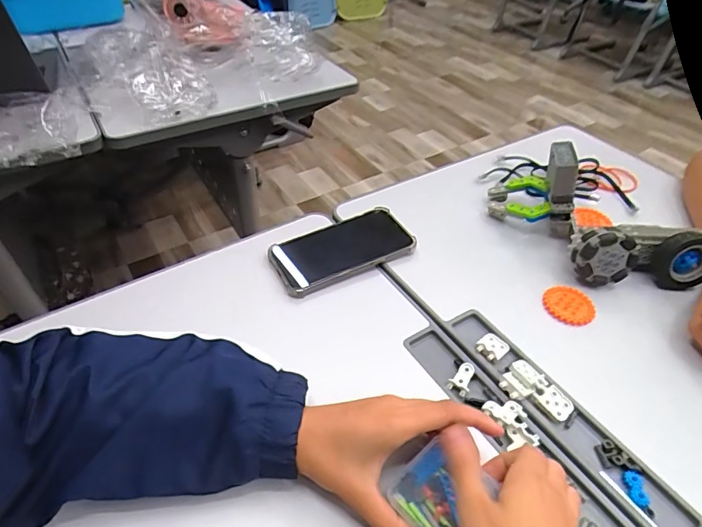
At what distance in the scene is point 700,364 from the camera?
1.492 feet

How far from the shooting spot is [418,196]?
649 mm

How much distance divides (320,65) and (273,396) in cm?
72.7

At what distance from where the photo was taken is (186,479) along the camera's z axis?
31.9 centimetres

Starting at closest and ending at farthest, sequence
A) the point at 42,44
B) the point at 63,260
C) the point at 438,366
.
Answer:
the point at 438,366, the point at 42,44, the point at 63,260

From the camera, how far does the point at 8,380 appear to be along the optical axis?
300 mm

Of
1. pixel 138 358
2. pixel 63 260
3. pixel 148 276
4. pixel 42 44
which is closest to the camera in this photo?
pixel 138 358

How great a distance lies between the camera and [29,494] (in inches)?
12.09

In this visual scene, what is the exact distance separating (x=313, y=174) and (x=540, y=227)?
4.215 feet

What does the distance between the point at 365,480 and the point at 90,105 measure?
0.750 metres

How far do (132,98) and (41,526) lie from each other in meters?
0.655

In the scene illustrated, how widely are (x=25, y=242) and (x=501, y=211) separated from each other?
1.245 meters

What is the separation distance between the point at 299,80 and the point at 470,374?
2.223 ft

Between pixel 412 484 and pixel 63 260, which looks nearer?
pixel 412 484

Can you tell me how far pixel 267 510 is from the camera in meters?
0.338

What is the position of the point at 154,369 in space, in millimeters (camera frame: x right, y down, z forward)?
(-159, 85, 353)

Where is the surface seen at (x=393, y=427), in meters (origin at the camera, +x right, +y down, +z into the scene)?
(0.029, 0.115, 0.320)

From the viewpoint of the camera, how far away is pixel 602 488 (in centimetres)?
37.1

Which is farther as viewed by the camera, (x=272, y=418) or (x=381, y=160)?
(x=381, y=160)

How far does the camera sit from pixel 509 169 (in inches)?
27.05

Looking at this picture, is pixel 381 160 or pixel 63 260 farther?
pixel 381 160

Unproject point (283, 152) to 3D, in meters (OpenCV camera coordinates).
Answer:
(-0.292, -0.478, 1.918)

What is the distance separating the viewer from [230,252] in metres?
0.522
